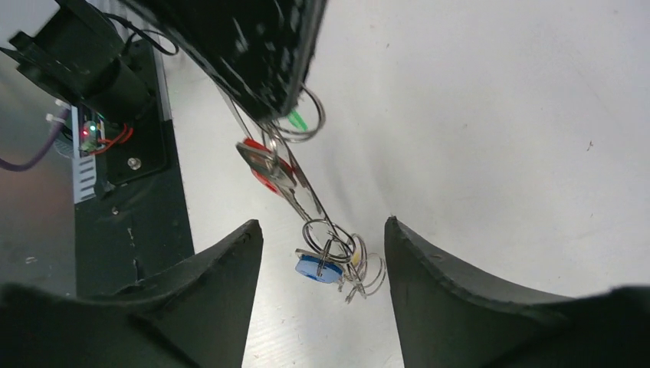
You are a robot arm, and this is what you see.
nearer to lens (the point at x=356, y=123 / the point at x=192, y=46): The point at x=192, y=46.
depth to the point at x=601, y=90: 34 cm.
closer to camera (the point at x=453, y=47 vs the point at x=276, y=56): The point at x=276, y=56.
